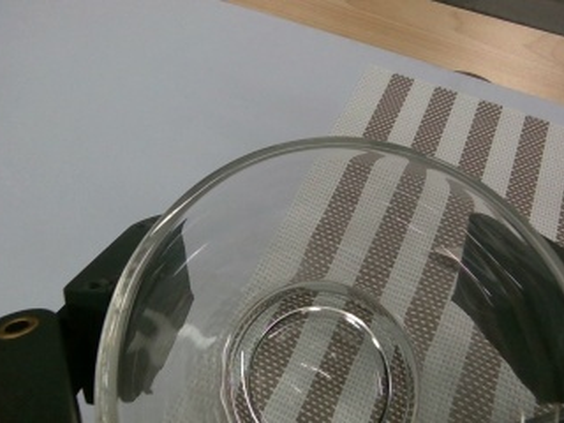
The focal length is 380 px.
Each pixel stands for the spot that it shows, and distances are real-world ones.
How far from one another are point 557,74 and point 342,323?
0.695 feet

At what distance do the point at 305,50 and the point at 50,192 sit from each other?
14.7 cm

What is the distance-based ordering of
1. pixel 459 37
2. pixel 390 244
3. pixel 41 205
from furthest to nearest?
pixel 459 37
pixel 41 205
pixel 390 244

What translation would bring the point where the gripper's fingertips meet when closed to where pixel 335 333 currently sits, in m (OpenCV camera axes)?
(0.006, 0.033, 0.011)

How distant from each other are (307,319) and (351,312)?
0.049 feet

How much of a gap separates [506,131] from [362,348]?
12.9 cm

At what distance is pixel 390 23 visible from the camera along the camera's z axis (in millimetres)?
250

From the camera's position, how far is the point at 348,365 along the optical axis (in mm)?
129

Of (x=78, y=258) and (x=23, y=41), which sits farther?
(x=23, y=41)

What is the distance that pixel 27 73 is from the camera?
210 millimetres

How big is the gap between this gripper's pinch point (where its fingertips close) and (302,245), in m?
0.037

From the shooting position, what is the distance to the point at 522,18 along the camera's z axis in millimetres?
1182

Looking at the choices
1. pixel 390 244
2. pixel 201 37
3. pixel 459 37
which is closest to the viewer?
pixel 390 244

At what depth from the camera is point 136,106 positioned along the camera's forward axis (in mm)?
195

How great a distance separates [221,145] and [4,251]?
0.329 feet

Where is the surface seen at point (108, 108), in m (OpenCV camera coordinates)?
(-0.088, -0.052, 0.195)

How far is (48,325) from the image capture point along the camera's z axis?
62 millimetres

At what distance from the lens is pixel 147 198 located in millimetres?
169

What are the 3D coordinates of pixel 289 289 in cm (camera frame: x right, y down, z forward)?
(0.3, 2.7, 13.3)

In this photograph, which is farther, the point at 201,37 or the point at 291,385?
the point at 201,37

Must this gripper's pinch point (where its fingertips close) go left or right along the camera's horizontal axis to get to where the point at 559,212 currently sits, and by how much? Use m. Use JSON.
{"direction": "right", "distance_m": 0.105}

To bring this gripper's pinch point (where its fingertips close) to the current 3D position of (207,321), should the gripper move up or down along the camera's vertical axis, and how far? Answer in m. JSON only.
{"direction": "down", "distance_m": 0.029}

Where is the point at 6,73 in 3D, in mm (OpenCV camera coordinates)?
(-150, -75, 210)

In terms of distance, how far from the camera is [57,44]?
220mm

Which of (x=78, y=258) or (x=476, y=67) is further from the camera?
(x=476, y=67)

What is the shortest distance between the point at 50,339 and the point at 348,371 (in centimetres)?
9.9

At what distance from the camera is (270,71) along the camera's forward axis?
204mm
